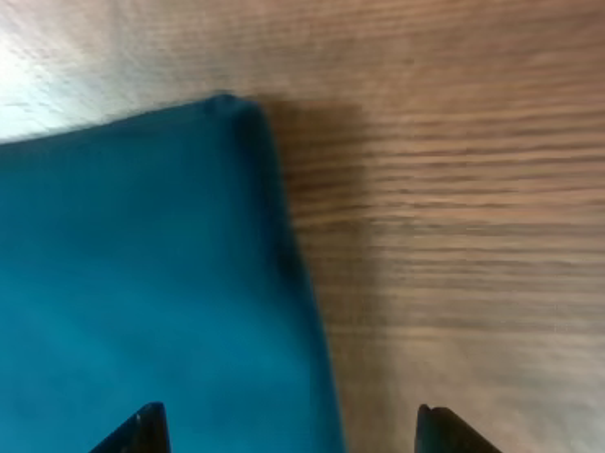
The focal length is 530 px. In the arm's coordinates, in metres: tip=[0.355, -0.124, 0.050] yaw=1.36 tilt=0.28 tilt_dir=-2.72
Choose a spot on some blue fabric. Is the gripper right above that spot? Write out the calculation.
Blue fabric: at (46, 281)
Where the gripper would land: (341, 311)
Offset right in the image ~ -0.098 m
Offset up in the image ~ 0.003 m
Image right, in the arm's axes = (cos(yaw), sin(yaw)) = (cos(1.36), sin(1.36)) = (0.209, 0.978)
Image up, in the arm's axes = (-sin(yaw), cos(yaw)) = (-0.978, 0.209)
Move = offset right * image right + offset up * image up = -0.098 * (0.209, 0.978) + 0.003 * (-0.978, 0.209) = (-0.023, -0.095) m
Goal = tip + move = (0.355, -0.124) + (-0.023, -0.095) = (0.332, -0.219) m
Distance to move = sqrt((-0.023)**2 + (-0.095)**2) = 0.098 m
Lined up (within 0.02 m)? 0.098 >= 0.02, so no
